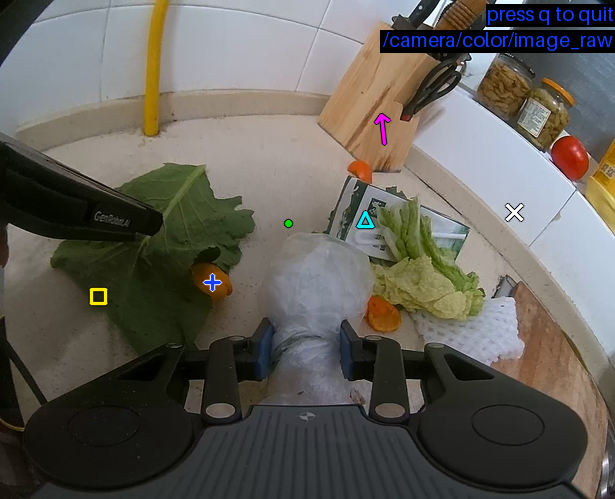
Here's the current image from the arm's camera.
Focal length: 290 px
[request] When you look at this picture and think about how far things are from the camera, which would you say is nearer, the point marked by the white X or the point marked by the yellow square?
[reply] point marked by the yellow square
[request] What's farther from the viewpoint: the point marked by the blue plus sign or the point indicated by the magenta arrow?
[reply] point indicated by the magenta arrow
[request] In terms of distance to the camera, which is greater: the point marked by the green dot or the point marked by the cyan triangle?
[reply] point marked by the green dot
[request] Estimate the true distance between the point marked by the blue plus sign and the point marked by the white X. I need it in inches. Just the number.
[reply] 17.1
